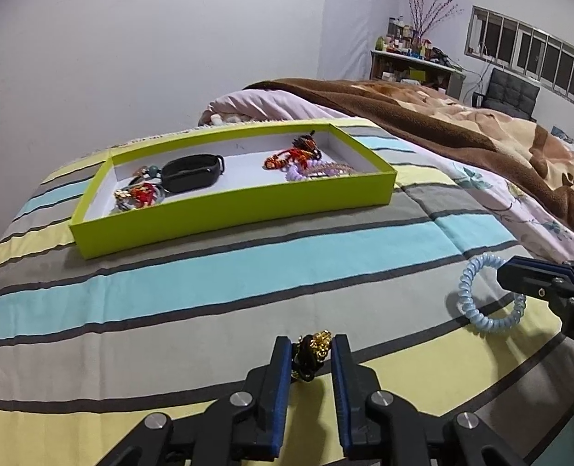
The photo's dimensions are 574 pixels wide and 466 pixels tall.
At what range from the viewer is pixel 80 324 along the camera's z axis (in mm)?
143

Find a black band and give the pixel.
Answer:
(192, 172)

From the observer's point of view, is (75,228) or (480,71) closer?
(75,228)

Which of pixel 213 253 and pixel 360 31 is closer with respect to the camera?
pixel 213 253

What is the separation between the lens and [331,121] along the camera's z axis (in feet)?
1.496

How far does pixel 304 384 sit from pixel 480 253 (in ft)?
0.607

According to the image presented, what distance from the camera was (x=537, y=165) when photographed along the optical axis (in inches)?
23.51

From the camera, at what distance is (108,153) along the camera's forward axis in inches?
14.90

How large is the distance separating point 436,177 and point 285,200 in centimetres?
20.2

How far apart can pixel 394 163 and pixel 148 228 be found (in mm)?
278

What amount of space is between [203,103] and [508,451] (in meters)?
1.514

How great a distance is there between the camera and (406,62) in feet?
6.508

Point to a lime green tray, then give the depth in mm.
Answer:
(231, 206), 205 mm

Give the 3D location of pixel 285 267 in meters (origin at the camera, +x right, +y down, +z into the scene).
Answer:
(-0.001, 0.023, 0.187)

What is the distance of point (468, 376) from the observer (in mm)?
120

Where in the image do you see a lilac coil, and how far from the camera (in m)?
(318,170), 0.279 m

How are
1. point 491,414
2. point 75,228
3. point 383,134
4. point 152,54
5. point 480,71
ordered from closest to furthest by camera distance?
point 491,414 → point 75,228 → point 383,134 → point 152,54 → point 480,71

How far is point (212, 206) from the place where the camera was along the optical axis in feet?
0.658

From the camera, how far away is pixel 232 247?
20.1 centimetres

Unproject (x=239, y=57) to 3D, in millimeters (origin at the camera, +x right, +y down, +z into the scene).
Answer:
(-262, -934, 1277)

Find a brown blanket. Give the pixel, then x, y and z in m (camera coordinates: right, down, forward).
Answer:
(475, 139), at (0.474, -0.261, 0.586)
